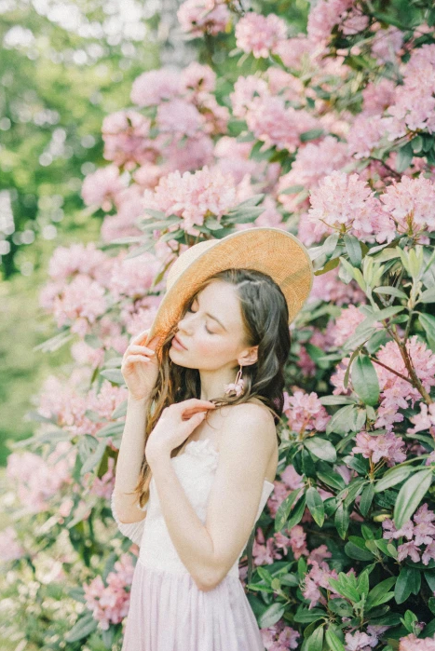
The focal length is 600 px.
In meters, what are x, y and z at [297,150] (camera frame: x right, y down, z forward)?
(0.39, -0.85, 2.94)

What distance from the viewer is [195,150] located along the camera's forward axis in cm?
358

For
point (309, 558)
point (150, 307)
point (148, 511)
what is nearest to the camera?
point (148, 511)

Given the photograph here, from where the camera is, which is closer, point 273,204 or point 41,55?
point 273,204

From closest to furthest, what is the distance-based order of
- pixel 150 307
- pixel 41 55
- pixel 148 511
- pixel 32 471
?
pixel 148 511 < pixel 150 307 < pixel 32 471 < pixel 41 55

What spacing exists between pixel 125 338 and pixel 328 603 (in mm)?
1384

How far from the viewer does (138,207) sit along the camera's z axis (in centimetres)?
350

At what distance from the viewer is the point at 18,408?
6.84 m

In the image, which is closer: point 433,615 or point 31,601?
point 433,615

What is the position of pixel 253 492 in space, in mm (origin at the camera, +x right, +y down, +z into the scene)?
(85, 392, 1415)

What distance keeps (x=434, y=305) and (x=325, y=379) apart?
690mm

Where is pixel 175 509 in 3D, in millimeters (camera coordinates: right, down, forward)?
(-94, 414, 1347)

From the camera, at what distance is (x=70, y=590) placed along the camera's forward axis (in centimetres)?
253

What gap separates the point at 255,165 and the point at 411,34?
1.30m

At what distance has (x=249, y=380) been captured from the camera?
1.62m

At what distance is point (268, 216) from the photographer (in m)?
2.96

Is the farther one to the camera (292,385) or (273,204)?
(273,204)

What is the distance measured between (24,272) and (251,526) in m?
10.3

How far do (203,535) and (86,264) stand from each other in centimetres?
177

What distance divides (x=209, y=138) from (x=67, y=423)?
2129mm

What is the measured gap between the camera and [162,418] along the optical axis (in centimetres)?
148

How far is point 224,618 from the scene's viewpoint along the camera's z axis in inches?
57.9

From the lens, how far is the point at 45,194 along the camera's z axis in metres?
11.0
